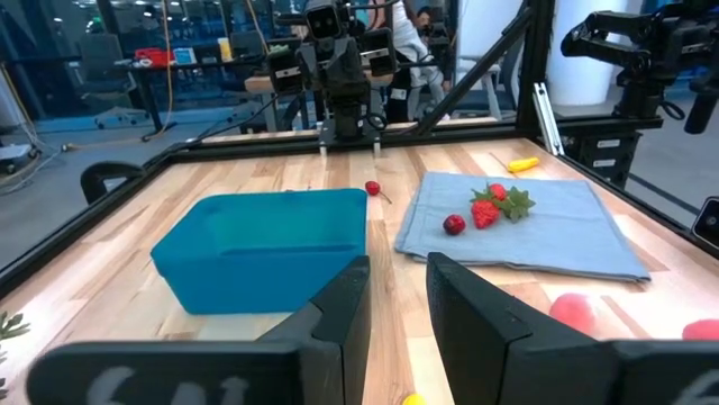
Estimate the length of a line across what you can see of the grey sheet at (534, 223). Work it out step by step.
Real size ≈ 24.4 cm
Edges: (407, 211), (620, 232)
Size in pixels = sqrt((620 - 407)^2 + (232 - 211)^2) = 214 px
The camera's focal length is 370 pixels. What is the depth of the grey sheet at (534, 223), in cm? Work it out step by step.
Depth = focal length * real size / size in pixels = 370 * 24.4 / 214 = 42.2 cm
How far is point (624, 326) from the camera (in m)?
0.287
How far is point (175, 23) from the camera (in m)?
3.650
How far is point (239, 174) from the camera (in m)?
0.649
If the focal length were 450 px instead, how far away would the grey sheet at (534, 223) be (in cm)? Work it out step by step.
Depth = focal length * real size / size in pixels = 450 * 24.4 / 214 = 51.3 cm
